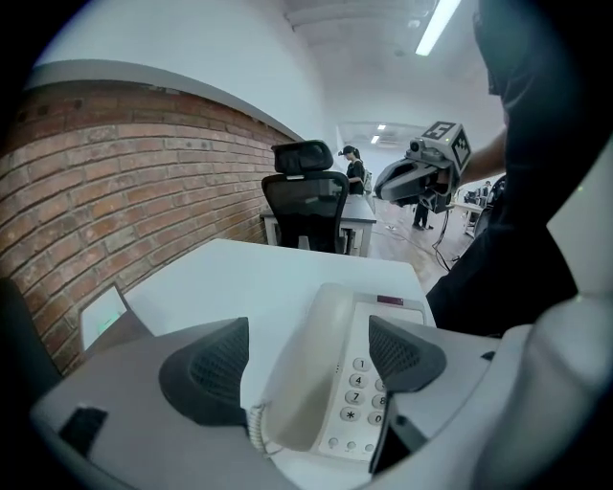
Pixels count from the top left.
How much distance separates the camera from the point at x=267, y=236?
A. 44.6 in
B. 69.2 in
A
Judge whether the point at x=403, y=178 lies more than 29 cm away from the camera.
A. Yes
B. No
B
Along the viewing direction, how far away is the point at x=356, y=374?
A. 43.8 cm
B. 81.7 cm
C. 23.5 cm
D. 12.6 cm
D
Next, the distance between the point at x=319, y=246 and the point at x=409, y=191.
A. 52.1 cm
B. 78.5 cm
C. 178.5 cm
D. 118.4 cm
B
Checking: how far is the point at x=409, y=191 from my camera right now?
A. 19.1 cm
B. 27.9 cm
A
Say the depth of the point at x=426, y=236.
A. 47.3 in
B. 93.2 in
B
